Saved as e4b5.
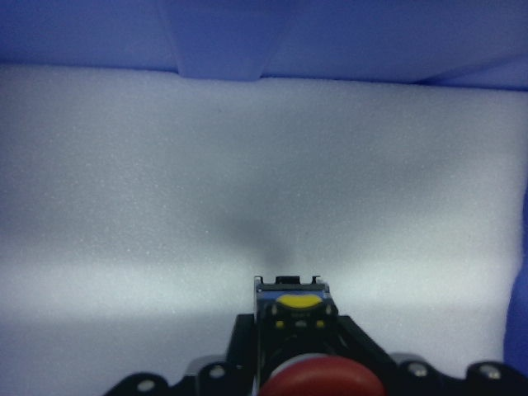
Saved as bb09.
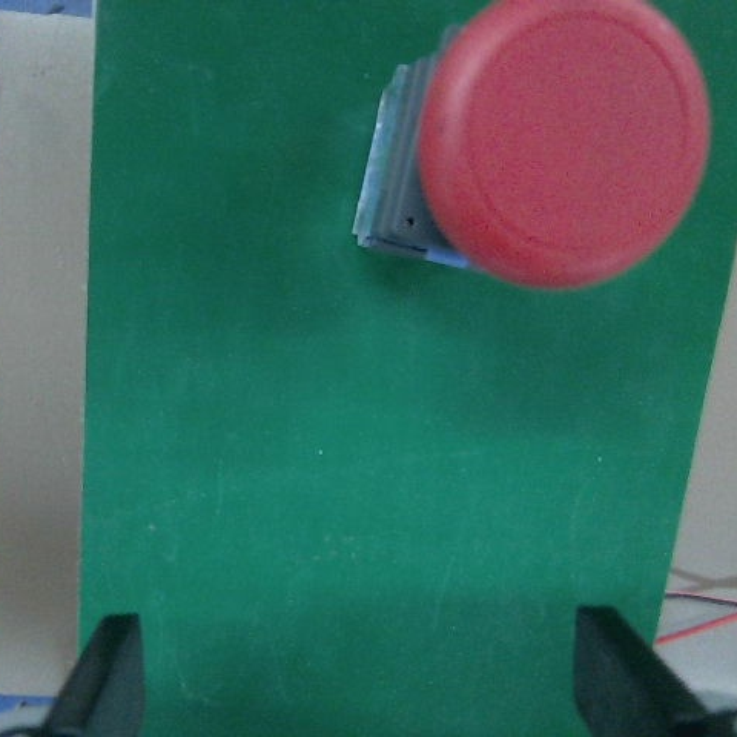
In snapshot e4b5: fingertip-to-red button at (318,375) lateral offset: Right by 2 millimeters.
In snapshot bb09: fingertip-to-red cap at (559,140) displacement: Right by 28 millimeters, up by 99 millimeters and back by 41 millimeters.
